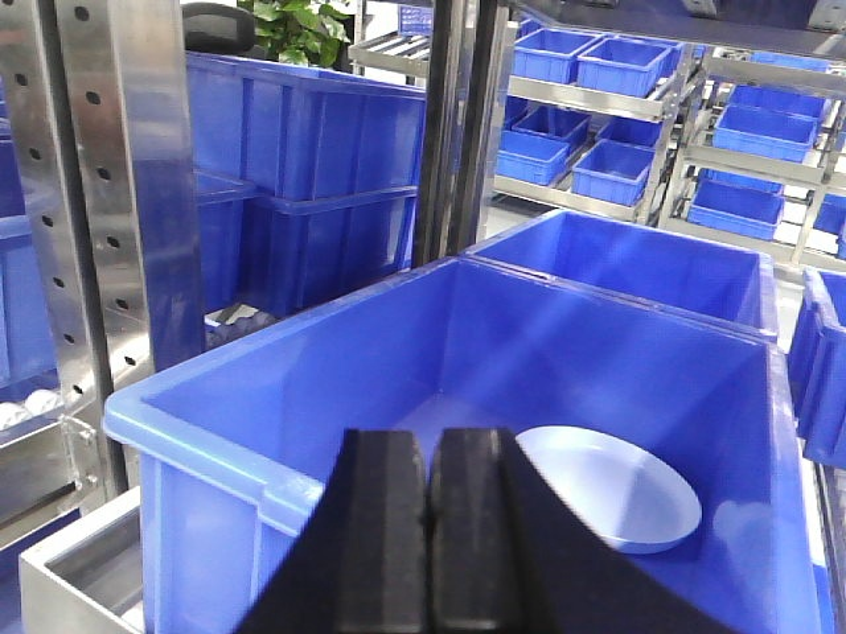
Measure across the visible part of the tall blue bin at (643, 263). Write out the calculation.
True size ≈ 34.3 cm
Edge pixels: (514, 228), (774, 299)
Apparent size = √((774 - 514)² + (299 - 228)²) = 270 px
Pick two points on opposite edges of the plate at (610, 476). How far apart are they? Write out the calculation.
True size ≈ 15.3 cm
Edge pixels: (560, 426), (677, 543)
Apparent size = √((677 - 560)² + (543 - 426)²) = 165 px
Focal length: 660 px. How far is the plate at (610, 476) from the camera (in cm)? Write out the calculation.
Distance = focal length × true size / apparent size = 660 × 15.3 / 165 = 61.2 cm
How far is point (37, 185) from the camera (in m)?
0.478
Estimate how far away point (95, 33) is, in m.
0.415
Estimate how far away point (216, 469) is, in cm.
33.0
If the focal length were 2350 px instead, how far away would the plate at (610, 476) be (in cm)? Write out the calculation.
Distance = focal length × true size / apparent size = 2350 × 15.3 / 165 = 217.9 cm
